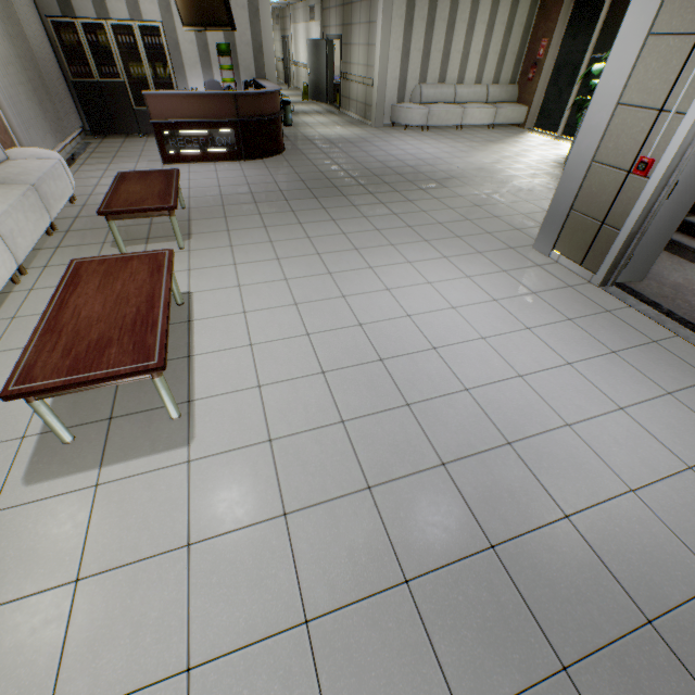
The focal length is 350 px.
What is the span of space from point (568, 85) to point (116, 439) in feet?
45.6

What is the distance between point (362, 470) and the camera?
213 cm

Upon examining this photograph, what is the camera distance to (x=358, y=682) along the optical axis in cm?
143

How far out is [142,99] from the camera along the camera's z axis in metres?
8.80

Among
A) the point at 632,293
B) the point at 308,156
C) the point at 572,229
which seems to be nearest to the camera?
the point at 632,293

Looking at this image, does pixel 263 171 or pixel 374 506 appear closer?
pixel 374 506

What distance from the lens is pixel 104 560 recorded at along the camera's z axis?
5.67 feet

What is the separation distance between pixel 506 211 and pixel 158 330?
5515 millimetres

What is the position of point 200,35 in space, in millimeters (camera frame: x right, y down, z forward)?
(-3576, -7588, 8445)

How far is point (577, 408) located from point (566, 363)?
0.51 m

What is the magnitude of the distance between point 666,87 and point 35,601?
5.57 m

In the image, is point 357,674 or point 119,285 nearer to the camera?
point 357,674

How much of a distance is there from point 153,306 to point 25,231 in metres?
2.68

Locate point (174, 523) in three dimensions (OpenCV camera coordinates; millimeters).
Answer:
(-932, 950, 1870)

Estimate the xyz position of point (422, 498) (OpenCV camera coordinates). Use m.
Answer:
(0.44, 0.88, 2.01)

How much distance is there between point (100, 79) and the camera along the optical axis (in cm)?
798

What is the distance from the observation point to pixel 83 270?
279 cm

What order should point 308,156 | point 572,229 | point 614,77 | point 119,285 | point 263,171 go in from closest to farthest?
1. point 119,285
2. point 614,77
3. point 572,229
4. point 263,171
5. point 308,156

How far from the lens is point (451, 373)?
2799 millimetres

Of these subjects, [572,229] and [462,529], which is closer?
[462,529]

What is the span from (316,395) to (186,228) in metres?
3.56

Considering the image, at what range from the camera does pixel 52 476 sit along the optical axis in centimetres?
205

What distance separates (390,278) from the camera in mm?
3904
